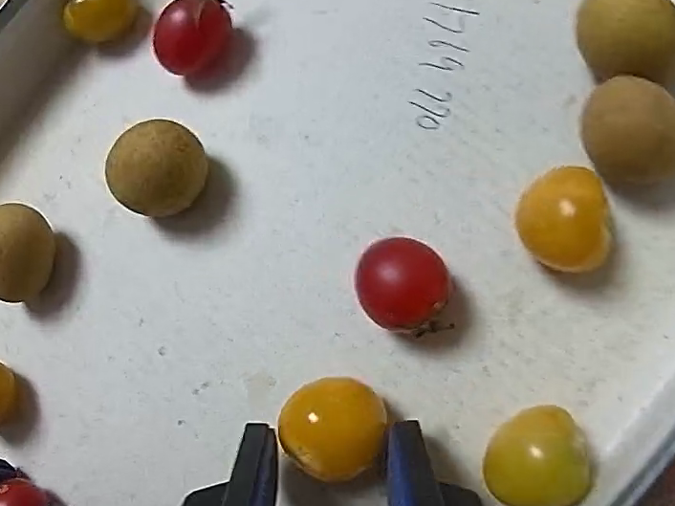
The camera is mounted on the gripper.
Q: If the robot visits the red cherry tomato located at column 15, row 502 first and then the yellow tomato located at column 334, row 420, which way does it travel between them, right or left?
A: right
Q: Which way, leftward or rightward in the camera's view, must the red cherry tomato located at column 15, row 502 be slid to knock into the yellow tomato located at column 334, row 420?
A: rightward
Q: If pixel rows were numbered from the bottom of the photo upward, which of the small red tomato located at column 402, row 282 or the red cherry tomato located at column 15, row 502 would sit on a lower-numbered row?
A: the red cherry tomato
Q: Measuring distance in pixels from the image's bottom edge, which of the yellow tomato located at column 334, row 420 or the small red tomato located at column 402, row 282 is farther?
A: the small red tomato
